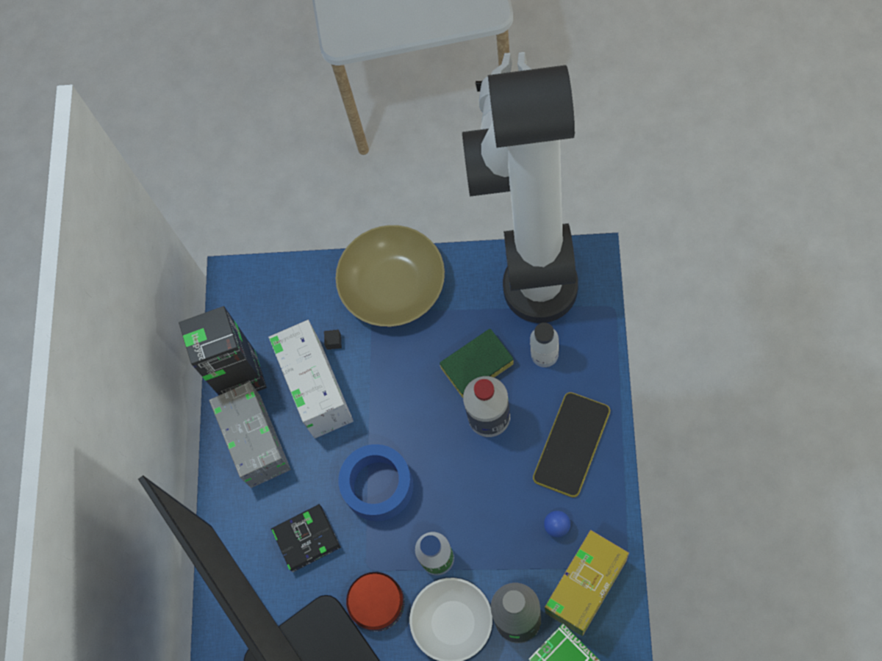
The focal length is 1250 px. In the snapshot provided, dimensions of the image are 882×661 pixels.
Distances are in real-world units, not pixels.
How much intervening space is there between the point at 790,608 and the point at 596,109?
131.8 centimetres

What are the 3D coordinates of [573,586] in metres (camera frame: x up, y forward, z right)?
(-0.369, 1.797, 0.191)

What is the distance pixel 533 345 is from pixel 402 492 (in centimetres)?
30.1

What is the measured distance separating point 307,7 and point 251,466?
1.838 m

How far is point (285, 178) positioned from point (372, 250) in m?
1.207

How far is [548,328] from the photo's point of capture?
6.223 feet

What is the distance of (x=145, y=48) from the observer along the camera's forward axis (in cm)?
338.2

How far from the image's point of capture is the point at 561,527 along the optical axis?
6.111ft

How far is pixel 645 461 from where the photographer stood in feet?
9.455

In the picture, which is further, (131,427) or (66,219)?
(131,427)

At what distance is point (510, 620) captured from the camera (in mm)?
1697

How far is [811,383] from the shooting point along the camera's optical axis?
2.911m

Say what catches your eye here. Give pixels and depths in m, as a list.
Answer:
- sponge [476, 360]: 1.974 m

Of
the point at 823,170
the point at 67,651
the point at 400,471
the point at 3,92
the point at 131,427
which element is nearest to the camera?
the point at 67,651

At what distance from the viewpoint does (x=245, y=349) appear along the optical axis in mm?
1920

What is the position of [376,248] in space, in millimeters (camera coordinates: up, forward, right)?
(136, 2068, -106)

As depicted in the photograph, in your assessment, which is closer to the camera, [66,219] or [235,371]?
[66,219]

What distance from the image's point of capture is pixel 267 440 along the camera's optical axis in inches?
75.16
